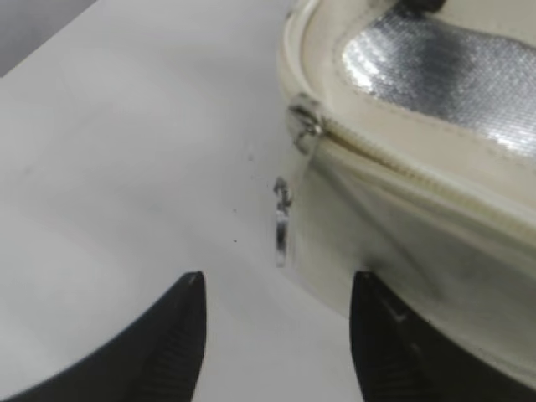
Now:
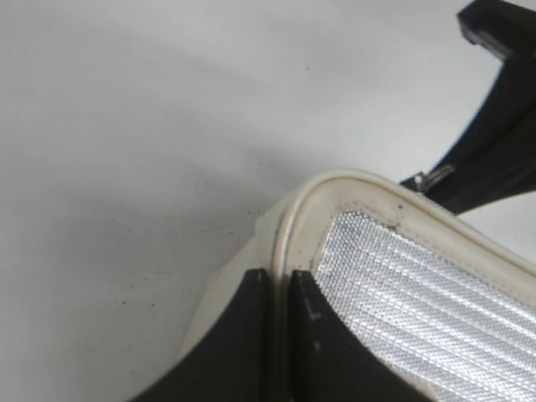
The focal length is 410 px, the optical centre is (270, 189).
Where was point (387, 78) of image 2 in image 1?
out of view
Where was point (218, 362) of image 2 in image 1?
on the gripper
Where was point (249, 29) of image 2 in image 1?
out of view
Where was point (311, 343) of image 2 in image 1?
on the gripper
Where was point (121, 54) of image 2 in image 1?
out of view
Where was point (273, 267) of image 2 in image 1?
moved
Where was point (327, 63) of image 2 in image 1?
out of view
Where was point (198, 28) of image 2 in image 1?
out of view
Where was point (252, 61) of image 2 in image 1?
out of view
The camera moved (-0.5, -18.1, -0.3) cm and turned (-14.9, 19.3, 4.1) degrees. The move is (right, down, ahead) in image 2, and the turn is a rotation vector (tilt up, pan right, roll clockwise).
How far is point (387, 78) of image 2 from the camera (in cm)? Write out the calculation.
Same point in image 1: out of view, so can't triangulate
Estimated depth ≈ 26.6 cm
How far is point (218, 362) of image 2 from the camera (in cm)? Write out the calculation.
Same point in image 1: it moves with the camera, so can't triangulate
Estimated depth ≈ 7.3 cm
